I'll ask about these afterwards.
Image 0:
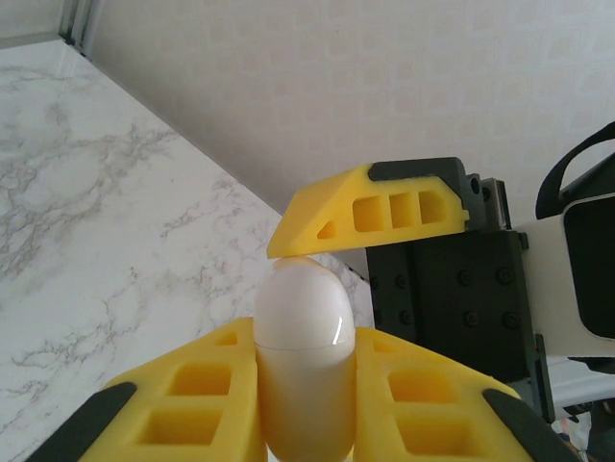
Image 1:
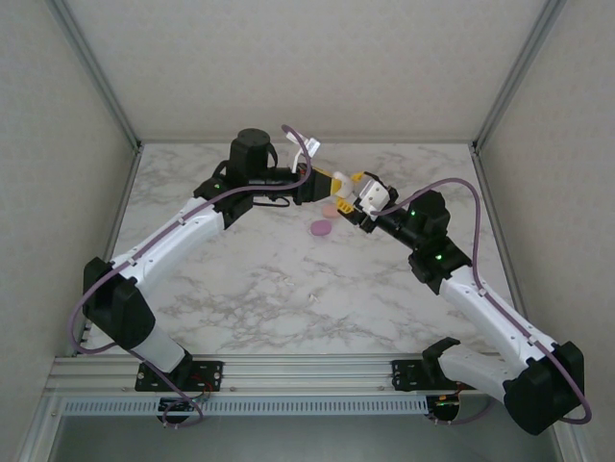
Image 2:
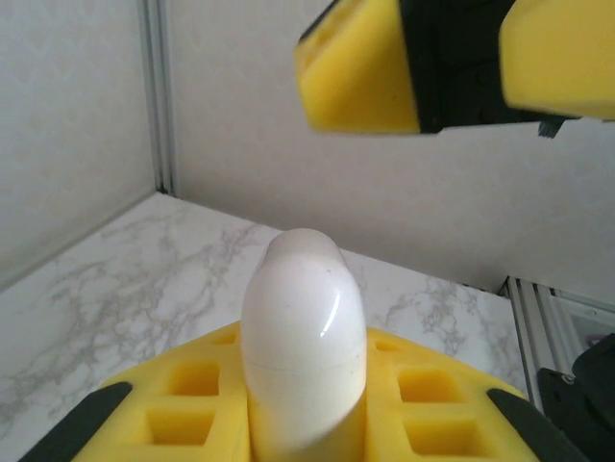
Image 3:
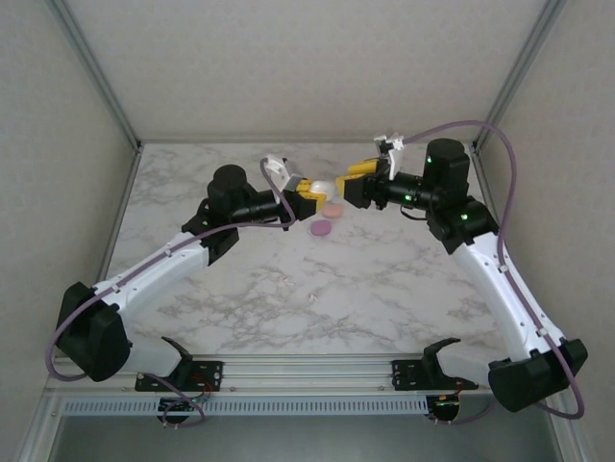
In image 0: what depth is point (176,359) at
approx. 2.9 inches
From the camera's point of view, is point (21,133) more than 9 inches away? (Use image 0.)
yes
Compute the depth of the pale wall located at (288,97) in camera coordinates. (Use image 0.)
approx. 25.0 inches
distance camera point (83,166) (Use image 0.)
approx. 19.5 inches
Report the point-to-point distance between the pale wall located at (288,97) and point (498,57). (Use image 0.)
approx. 12.6 inches
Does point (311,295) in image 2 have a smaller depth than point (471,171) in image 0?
yes
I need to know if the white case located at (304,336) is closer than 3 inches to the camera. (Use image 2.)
yes
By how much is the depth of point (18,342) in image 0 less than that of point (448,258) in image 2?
15.2 inches
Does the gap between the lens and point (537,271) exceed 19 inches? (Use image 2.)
yes
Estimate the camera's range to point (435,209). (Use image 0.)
approx. 5.0 inches
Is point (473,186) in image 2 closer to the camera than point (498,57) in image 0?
no
